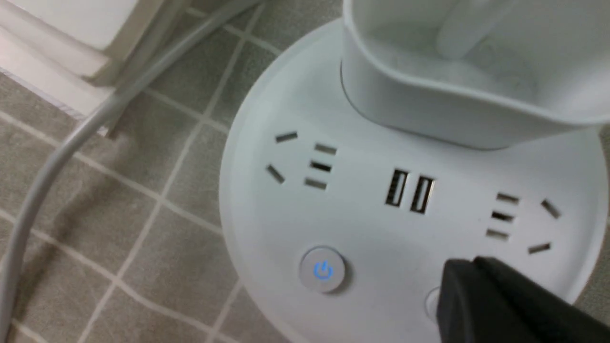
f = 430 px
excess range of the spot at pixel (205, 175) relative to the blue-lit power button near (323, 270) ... 0.032 metres
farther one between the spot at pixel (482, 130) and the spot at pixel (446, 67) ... the spot at pixel (446, 67)
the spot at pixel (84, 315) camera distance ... 0.184 metres
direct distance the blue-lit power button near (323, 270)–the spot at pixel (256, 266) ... 0.024 metres
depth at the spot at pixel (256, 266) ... 0.155 metres
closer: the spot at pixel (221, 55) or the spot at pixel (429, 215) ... the spot at pixel (429, 215)
